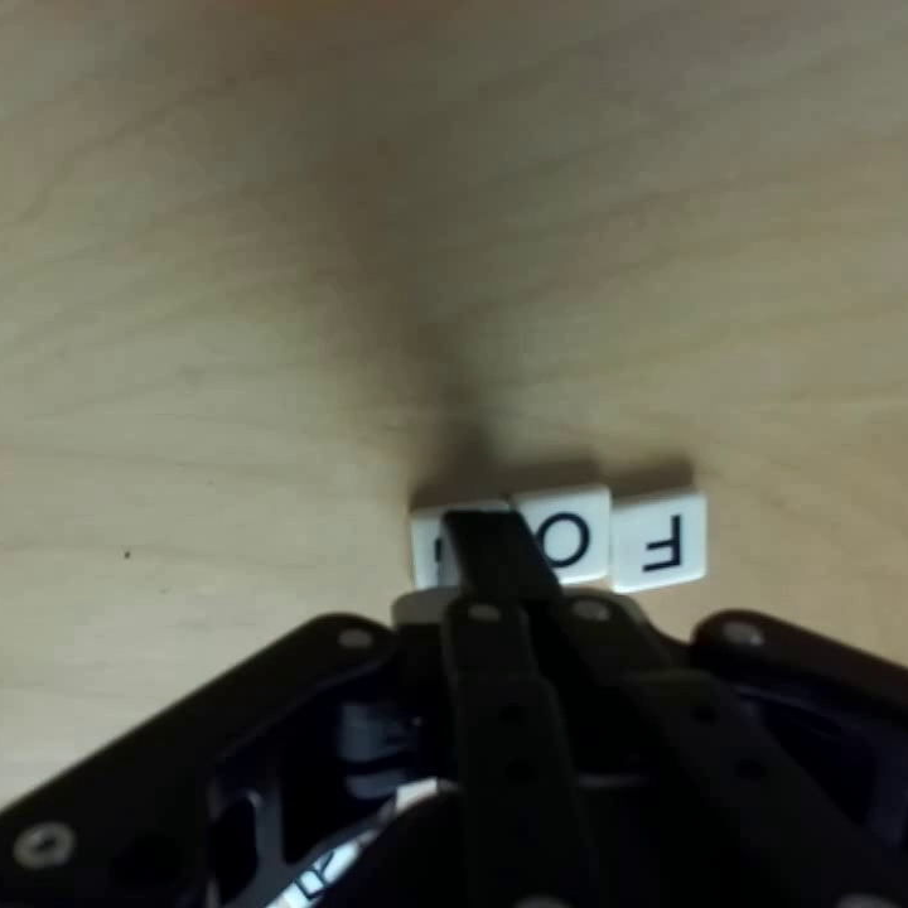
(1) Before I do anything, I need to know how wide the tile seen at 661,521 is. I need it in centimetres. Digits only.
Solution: 1.8
